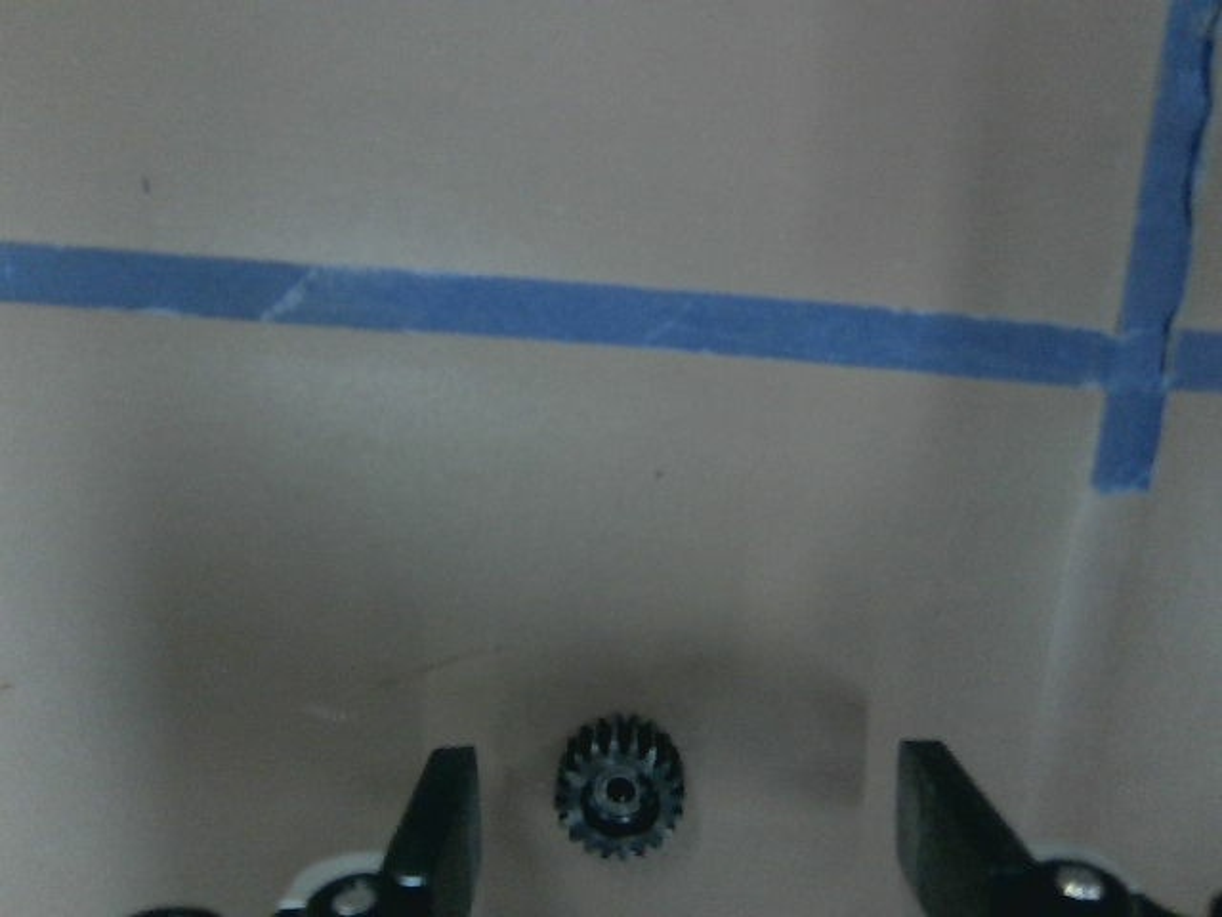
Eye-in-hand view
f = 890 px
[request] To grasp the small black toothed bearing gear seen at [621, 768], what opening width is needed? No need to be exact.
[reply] 2 centimeters.
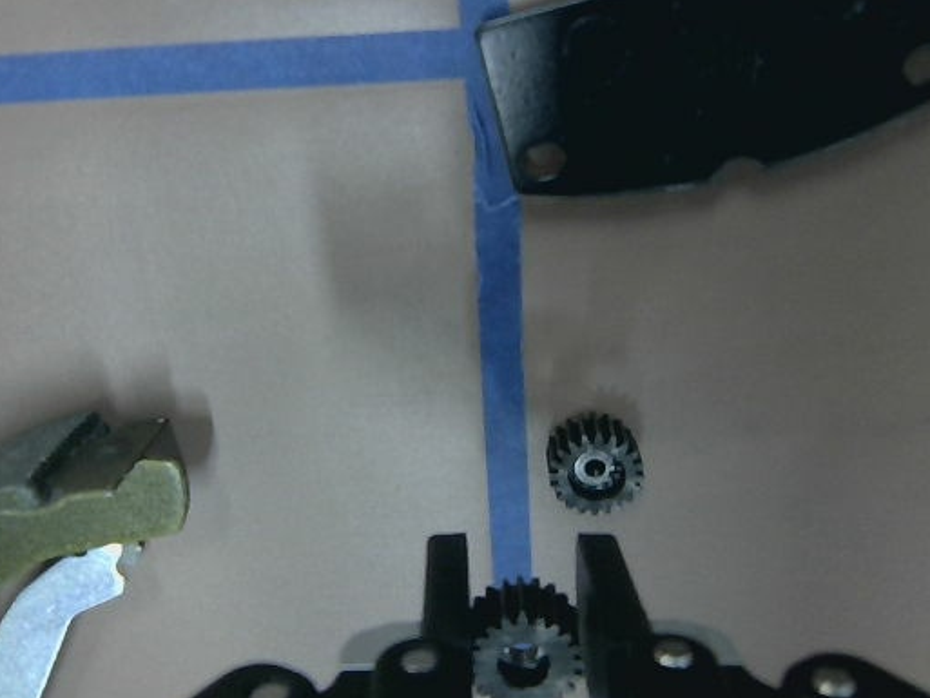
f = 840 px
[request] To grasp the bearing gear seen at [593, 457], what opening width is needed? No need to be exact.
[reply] 2 centimeters.
